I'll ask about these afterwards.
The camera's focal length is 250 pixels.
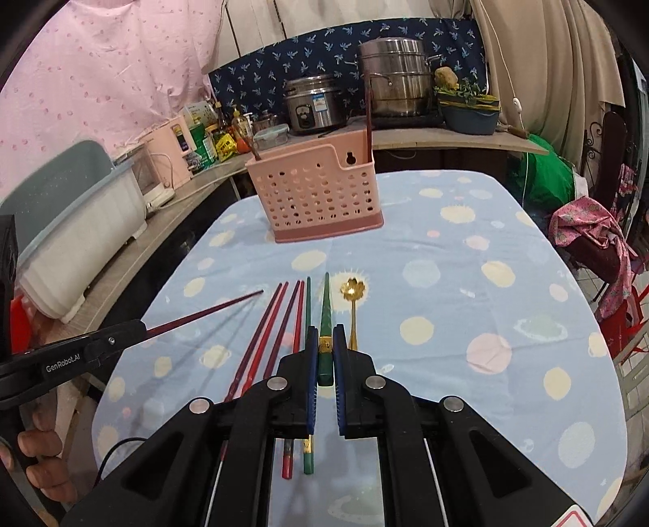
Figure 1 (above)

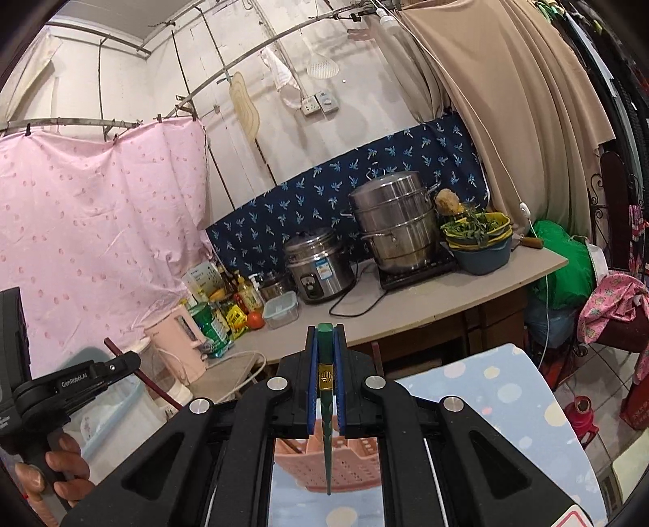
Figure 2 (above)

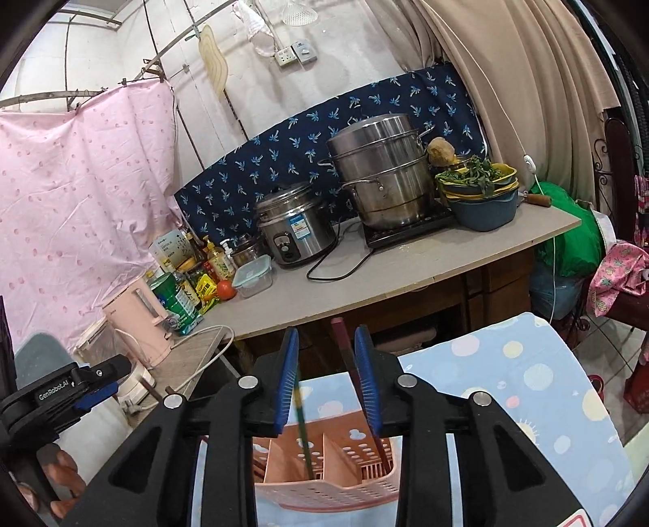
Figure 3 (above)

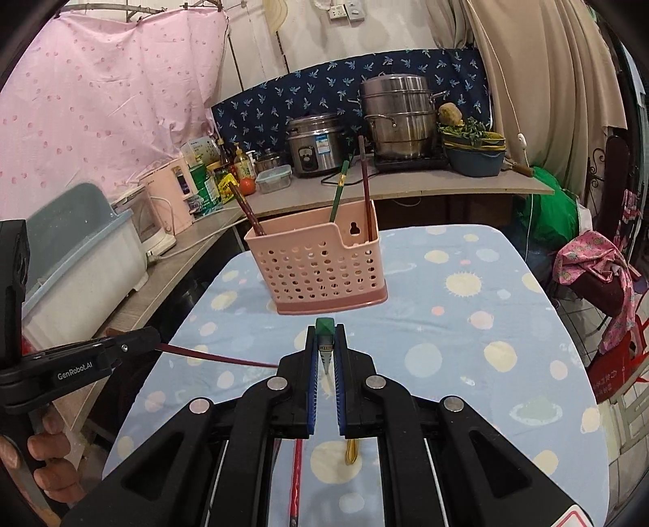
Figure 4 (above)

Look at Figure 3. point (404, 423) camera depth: 6.2 cm.
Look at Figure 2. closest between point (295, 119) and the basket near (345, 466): The basket near (345, 466).
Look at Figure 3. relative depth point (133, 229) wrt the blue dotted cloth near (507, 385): 57.2 cm.
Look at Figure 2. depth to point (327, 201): 114.9 cm.
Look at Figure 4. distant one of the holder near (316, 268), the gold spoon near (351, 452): The holder.
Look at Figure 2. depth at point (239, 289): 117.3 cm.
